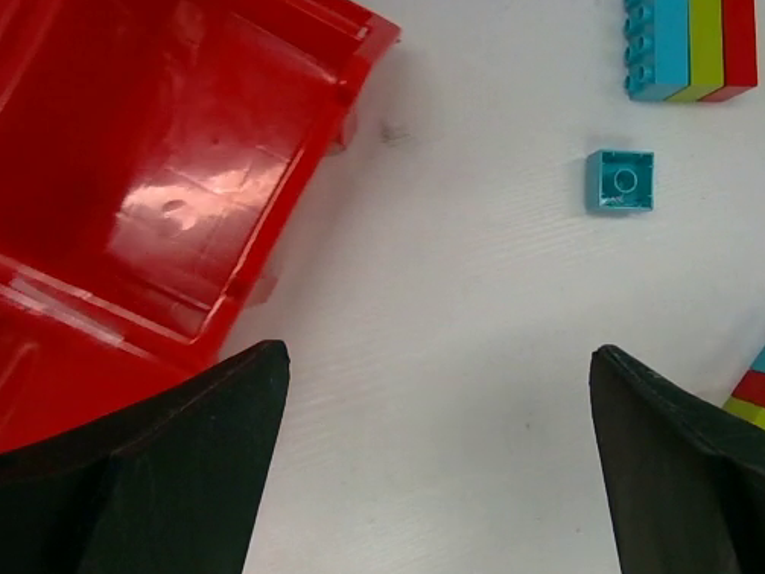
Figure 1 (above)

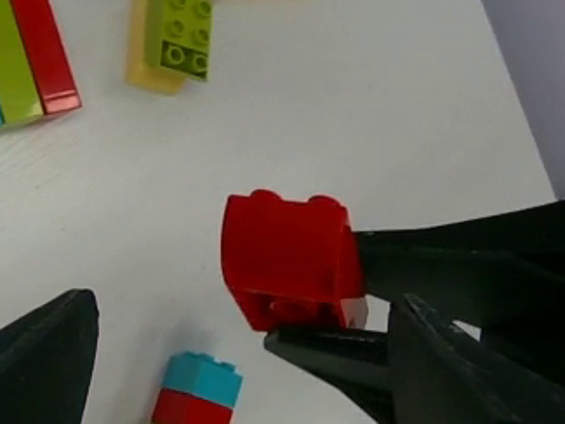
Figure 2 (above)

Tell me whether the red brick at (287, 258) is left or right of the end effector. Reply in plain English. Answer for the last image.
I'd say right.
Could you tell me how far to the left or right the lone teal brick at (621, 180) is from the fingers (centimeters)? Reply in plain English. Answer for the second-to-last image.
About 9.6 cm right, I think.
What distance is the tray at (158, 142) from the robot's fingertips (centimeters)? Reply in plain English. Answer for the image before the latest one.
Estimated at 22.6 cm.
